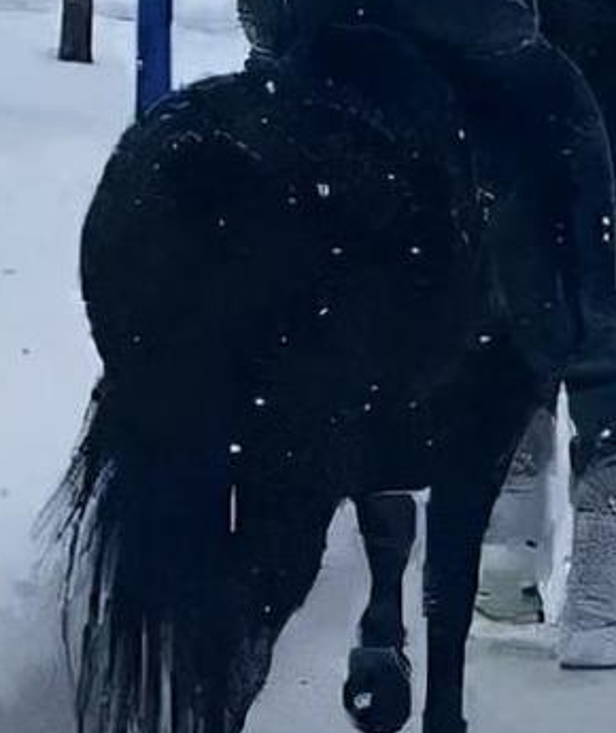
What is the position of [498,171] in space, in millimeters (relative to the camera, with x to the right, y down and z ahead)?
(339, -349, 4927)

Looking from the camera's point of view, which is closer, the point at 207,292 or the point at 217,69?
the point at 207,292

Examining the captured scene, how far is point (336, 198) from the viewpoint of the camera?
4257 mm

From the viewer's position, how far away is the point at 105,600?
4.22 meters

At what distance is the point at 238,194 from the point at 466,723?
149 centimetres

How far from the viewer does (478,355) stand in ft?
16.1

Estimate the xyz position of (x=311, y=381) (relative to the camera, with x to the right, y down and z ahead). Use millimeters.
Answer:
(5, 23, 4291)

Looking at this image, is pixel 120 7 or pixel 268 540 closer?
pixel 268 540

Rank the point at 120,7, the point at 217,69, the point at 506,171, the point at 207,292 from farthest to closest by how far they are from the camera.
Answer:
the point at 120,7 → the point at 217,69 → the point at 506,171 → the point at 207,292

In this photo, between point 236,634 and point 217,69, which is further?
point 217,69

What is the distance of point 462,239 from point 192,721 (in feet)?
2.94

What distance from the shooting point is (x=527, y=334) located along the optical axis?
496 cm

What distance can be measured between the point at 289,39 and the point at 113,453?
2.90 feet

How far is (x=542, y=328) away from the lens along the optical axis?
5.00 m

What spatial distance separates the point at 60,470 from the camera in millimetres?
6287

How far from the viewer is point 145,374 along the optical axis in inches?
165

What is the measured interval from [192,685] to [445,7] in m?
1.25

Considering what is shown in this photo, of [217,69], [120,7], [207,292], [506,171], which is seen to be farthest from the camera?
[120,7]

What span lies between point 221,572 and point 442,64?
103 cm

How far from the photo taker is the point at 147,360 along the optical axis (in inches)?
165

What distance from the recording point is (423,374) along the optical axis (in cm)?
458

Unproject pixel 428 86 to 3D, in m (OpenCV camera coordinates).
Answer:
(0.20, -0.47, 4.60)

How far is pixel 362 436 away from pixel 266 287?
426 millimetres
